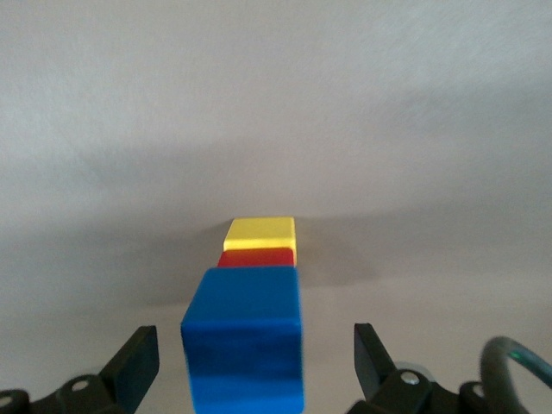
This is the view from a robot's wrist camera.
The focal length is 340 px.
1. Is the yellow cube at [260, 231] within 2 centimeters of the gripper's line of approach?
No
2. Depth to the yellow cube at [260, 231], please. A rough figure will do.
25 centimeters
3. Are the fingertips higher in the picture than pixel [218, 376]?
Yes
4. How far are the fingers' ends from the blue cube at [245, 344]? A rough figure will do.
3 centimeters
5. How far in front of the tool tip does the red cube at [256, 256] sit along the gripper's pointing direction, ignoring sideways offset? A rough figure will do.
6 centimeters
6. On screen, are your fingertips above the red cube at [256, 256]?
No
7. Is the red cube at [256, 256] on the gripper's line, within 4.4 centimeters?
Yes
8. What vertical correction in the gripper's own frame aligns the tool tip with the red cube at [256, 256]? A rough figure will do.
Up: 2 centimeters
